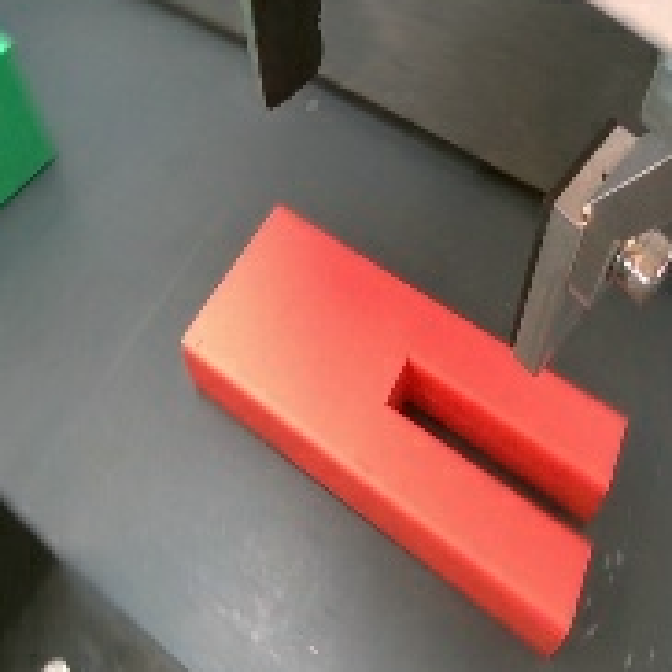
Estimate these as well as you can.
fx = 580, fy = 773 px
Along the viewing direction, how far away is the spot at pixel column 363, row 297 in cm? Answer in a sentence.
Looking through the camera, the spot at pixel column 363, row 297 is about 22.2 cm away.
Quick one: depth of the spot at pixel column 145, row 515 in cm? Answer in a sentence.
The distance from the camera to the spot at pixel column 145, row 515 is 21.6 cm.
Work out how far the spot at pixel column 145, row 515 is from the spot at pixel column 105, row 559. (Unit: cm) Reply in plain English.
Straight-line distance, the spot at pixel column 145, row 515 to the spot at pixel column 105, row 559: 1.7 cm.
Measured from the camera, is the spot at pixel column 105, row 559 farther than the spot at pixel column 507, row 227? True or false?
false
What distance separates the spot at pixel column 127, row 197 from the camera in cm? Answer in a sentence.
The camera sees the spot at pixel column 127, row 197 at a depth of 28.5 cm.
